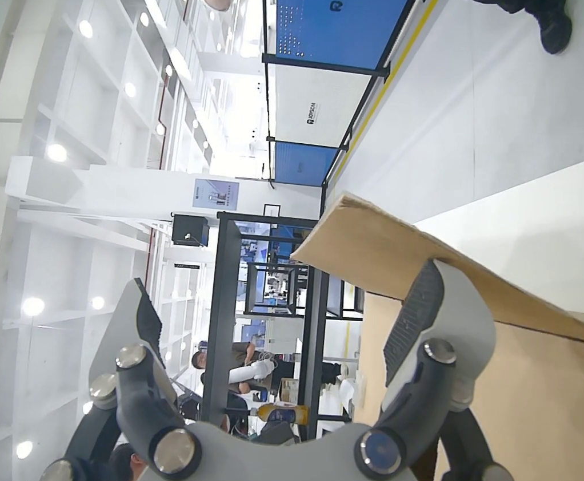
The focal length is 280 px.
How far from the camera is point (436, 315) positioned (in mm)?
75

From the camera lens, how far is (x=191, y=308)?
16.837 ft

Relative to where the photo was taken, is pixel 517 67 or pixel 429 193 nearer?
pixel 517 67

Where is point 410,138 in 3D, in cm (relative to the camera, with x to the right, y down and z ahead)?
(81.3, -69.3, 188.7)

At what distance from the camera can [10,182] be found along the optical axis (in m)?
2.329

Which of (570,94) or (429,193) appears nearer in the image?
(570,94)

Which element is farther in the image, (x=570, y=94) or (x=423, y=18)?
(x=423, y=18)

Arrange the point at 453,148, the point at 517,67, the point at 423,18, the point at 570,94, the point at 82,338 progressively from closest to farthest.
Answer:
the point at 570,94 → the point at 517,67 → the point at 453,148 → the point at 423,18 → the point at 82,338

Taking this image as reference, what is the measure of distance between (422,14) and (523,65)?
1327 millimetres

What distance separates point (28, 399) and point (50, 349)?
1.762 feet

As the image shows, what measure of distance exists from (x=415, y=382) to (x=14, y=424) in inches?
161.73

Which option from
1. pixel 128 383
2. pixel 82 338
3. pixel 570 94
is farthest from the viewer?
pixel 82 338

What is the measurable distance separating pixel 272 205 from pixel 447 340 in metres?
3.334

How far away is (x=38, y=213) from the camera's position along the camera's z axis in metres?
2.779

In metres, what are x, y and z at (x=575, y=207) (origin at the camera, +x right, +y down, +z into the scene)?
(0.273, -0.031, 0.247)

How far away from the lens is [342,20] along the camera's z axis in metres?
2.058

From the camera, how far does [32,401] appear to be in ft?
8.895

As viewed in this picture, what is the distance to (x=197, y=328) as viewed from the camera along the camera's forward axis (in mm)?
5130

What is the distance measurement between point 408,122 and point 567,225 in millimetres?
1958

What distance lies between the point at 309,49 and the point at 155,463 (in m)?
2.809

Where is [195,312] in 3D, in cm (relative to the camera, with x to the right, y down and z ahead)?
(-182.9, 141.0, 512.6)

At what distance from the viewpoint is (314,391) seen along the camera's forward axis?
850mm

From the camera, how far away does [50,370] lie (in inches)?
117.96
